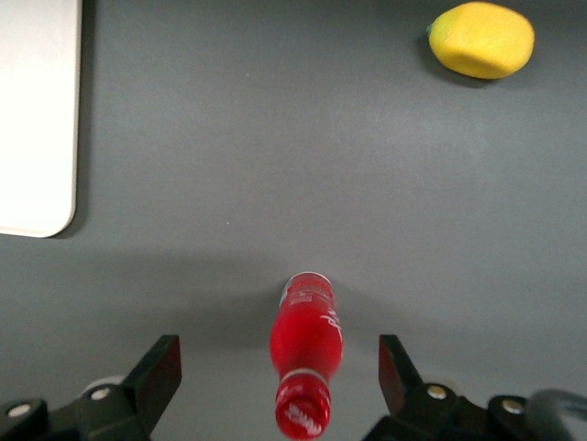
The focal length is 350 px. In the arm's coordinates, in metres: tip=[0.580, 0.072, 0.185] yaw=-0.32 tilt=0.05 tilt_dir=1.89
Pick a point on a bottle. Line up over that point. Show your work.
Bottle: at (307, 339)
Going straight down, the gripper lands at: (295, 258)
Offset right in the picture ~ 0.013 m
Offset up in the picture ~ -0.025 m
Picture right, in the arm's axes = (cos(yaw), sin(yaw)) = (cos(-0.32), sin(-0.32)) = (0.949, -0.315)
Picture up, in the arm's axes = (-sin(yaw), cos(yaw)) = (0.315, 0.949)
Move = offset right * picture right + offset up * picture up = 0.013 * (0.949, -0.315) + (-0.025) * (0.315, 0.949) = (0.004, -0.028) m
New position = tip + move = (0.580, 0.072) + (0.004, -0.028) = (0.584, 0.044) m
Length of the move = sqrt(0.004**2 + (-0.028)**2) = 0.028 m
Lined up already (within 0.02 m)? 0.028 >= 0.02, so no
